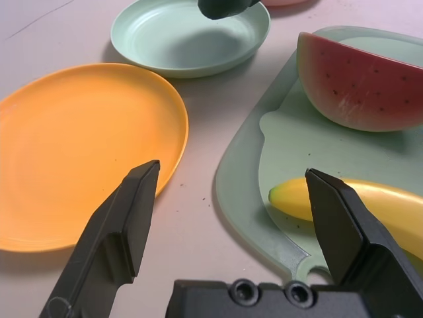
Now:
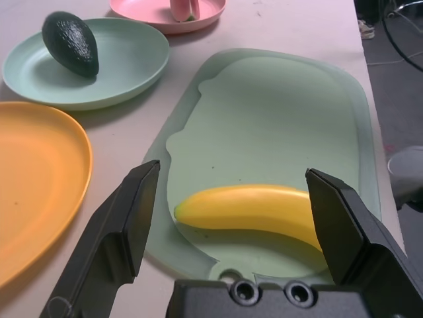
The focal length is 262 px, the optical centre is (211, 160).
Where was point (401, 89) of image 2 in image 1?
out of view
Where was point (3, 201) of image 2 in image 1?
[105, 155]
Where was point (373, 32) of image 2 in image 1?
out of view
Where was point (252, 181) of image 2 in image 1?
[353, 176]
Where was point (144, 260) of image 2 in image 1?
[231, 237]
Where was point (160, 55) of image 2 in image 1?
[259, 28]
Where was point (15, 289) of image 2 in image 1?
hidden
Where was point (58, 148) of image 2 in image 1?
[154, 112]
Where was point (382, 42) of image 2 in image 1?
out of view
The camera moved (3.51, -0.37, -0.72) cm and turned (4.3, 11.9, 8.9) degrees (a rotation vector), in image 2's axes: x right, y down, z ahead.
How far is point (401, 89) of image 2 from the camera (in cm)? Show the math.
In image 1: out of view, so can't triangulate
Depth by eye ≈ 161.7 cm
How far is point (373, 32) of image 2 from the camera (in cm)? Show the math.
In image 1: out of view, so can't triangulate
Depth by eye ≈ 198.7 cm
